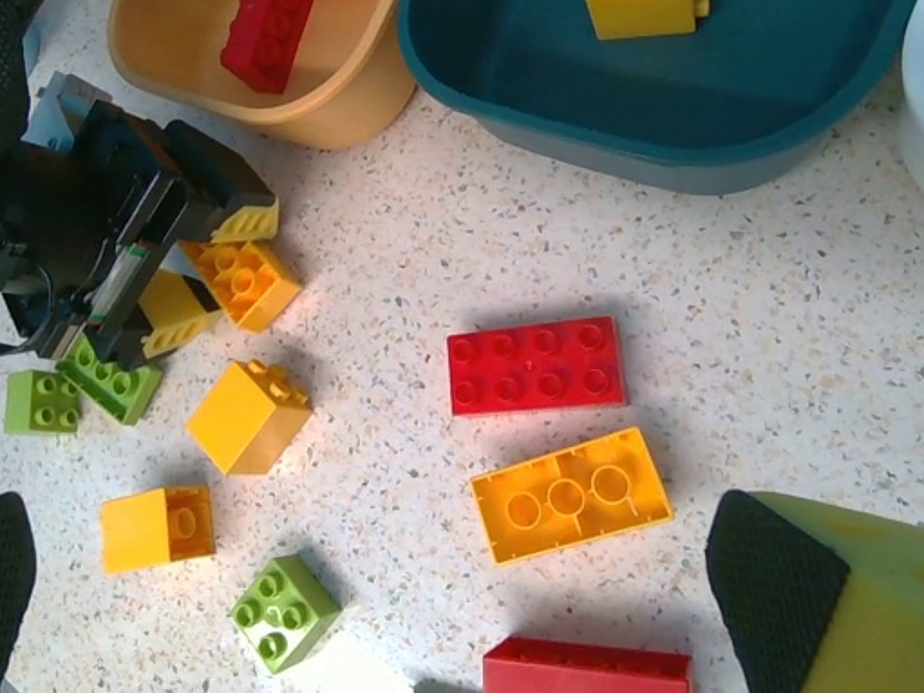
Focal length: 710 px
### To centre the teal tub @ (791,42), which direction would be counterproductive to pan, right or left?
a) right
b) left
b)

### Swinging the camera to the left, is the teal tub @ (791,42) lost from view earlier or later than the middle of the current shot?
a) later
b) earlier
b)

